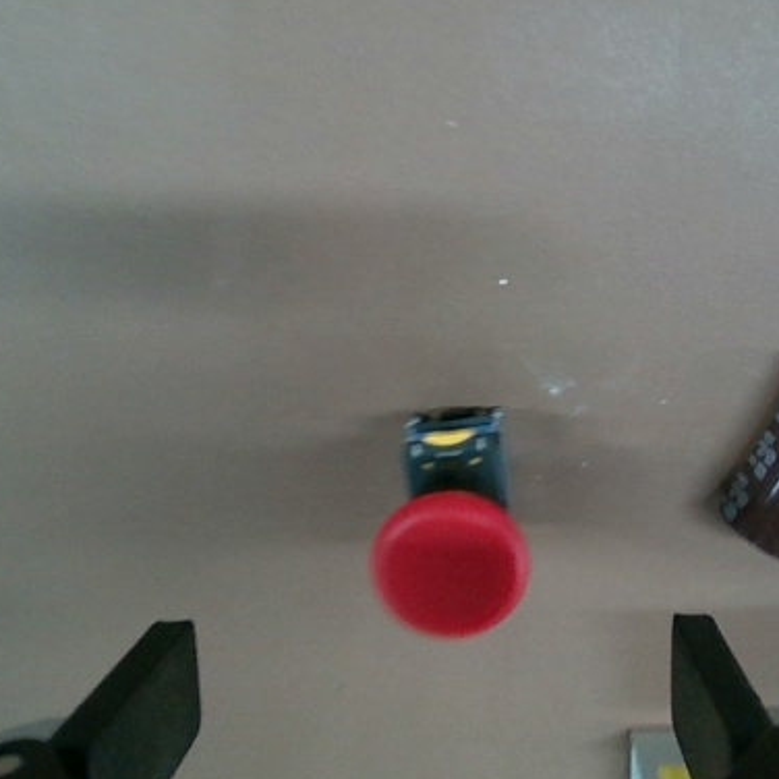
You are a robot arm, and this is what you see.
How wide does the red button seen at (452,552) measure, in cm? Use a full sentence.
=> The real-world width of the red button seen at (452,552) is close to 3.8cm.
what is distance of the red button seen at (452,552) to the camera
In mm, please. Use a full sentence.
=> The distance from the camera to the red button seen at (452,552) is 198mm.
